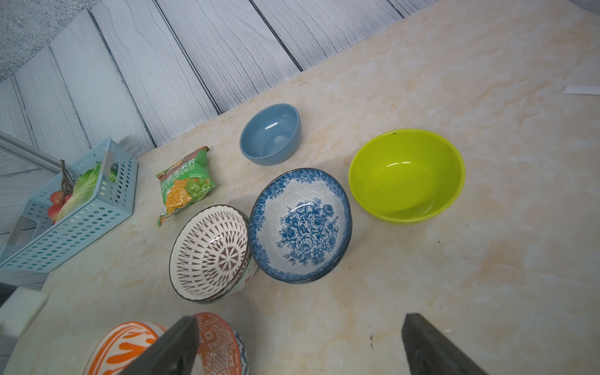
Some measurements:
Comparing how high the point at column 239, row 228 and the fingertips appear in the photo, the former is higher.
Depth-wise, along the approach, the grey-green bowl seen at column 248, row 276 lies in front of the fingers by 4.7 in.
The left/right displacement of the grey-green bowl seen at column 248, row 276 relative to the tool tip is 2.3 in left.
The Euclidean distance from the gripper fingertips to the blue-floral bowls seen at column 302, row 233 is 6.5 in.
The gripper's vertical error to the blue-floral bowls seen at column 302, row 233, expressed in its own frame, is 2.6 in down.
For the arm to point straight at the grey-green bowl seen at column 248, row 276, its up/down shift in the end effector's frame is 4.0 in down.
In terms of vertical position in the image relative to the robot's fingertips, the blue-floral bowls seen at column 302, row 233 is further up.
